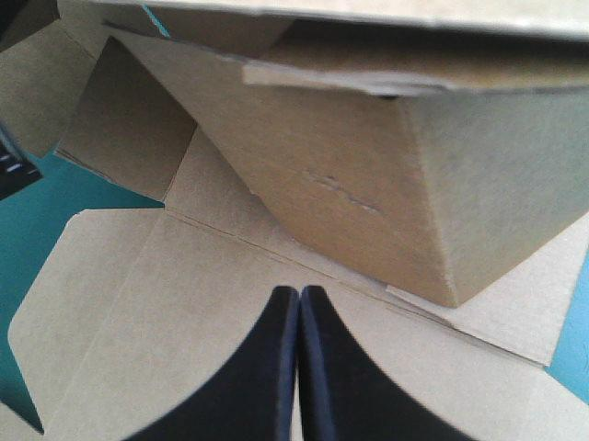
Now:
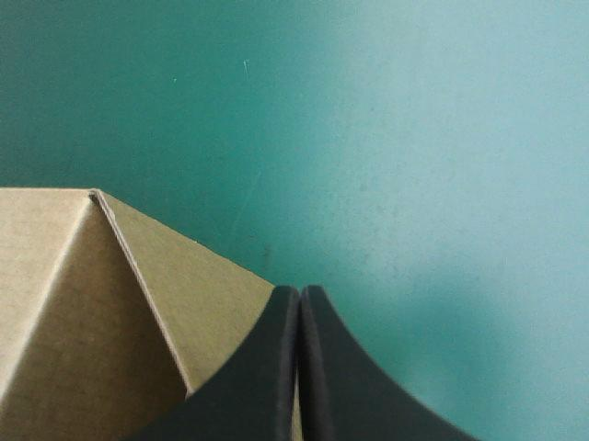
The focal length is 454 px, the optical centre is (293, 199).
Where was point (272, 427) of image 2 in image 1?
on the gripper
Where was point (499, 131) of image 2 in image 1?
out of view
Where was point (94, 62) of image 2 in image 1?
out of view
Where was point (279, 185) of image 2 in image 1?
out of view
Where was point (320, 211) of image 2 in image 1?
out of view
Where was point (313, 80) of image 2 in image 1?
out of view
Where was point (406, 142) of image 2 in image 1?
out of view
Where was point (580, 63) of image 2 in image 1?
out of view
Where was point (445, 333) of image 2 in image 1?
out of view
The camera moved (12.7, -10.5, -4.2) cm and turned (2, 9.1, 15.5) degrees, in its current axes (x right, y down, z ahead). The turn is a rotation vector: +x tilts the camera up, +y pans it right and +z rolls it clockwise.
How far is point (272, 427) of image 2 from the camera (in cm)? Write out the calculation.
In image 1: it moves with the camera, so can't triangulate
Depth ≈ 6.1 cm
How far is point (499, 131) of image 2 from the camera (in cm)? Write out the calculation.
In image 1: out of view, so can't triangulate
Depth ≈ 28.3 cm
